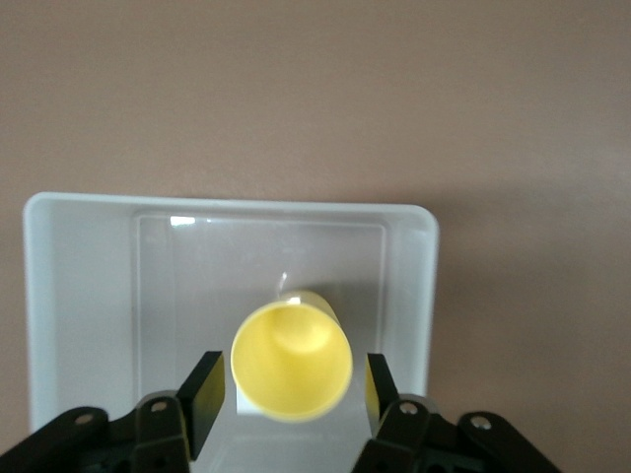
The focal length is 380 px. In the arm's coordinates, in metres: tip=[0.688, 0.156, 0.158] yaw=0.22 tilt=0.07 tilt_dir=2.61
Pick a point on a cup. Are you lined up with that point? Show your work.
Cup: pixel (290, 357)
Where the gripper would land: (316, 306)
Offset right in the image ~ -0.022 m
Offset up in the image ~ -0.040 m
Image right, in the arm's axes = (cos(yaw), sin(yaw)) = (cos(0.22), sin(0.22)) = (0.976, 0.218)
Image up, in the arm's axes = (-sin(yaw), cos(yaw)) = (-0.218, 0.976)
Move = offset right * image right + offset up * image up = -0.022 * (0.976, 0.218) + (-0.040) * (-0.218, 0.976) = (-0.013, -0.044) m
New position = tip + move = (0.688, 0.156) + (-0.013, -0.044) = (0.675, 0.112) m
Length of the move = sqrt((-0.013)**2 + (-0.044)**2) = 0.046 m
Lined up (within 0.02 m)? 0.046 >= 0.02, so no
